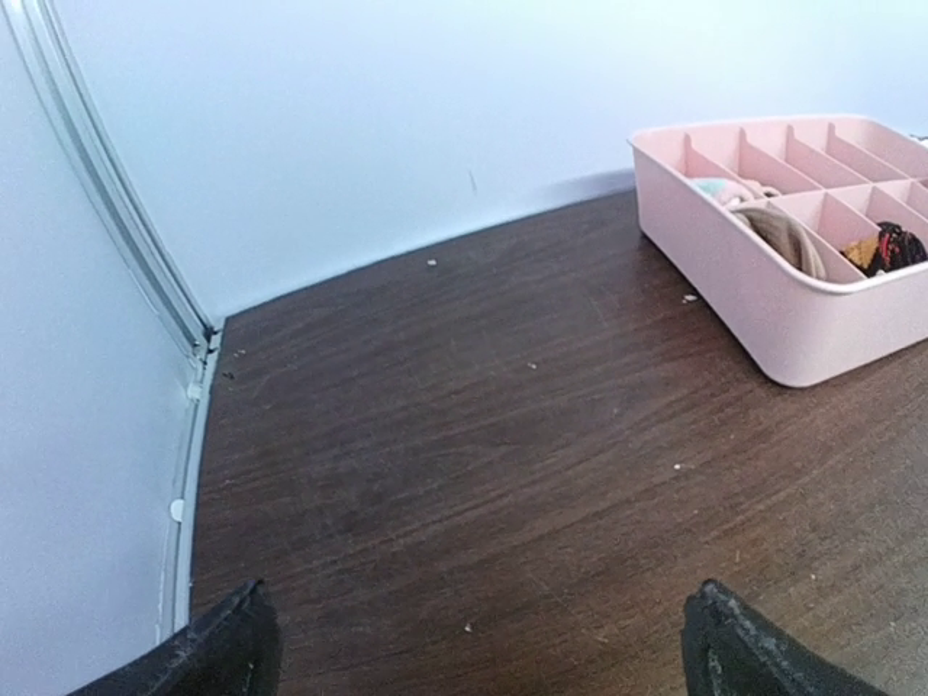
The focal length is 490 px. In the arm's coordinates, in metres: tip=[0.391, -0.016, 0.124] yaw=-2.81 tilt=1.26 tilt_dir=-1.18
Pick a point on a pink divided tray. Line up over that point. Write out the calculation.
Pink divided tray: pixel (846, 173)
Going straight down, the gripper lands at: (532, 694)
Offset right in the image ≈ 0.297 m
Offset up in the image ≈ 0.302 m
Image right, in the arm's axes = (cos(yaw), sin(yaw)) = (cos(-2.81), sin(-2.81)) = (-0.946, -0.326)
Image up, in the arm's axes = (-sin(yaw), cos(yaw)) = (0.326, -0.946)
Move = offset right · image right + offset up · image up = 0.297 · (-0.946, -0.326) + 0.302 · (0.326, -0.946) = (-0.183, -0.383) m
Goal = tip + move = (0.391, -0.016) + (-0.183, -0.383) = (0.208, -0.399) m
Length of the move = √((-0.183)² + (-0.383)²) = 0.424 m
Lined up already (within 0.02 m)? 0.424 ≥ 0.02, so no
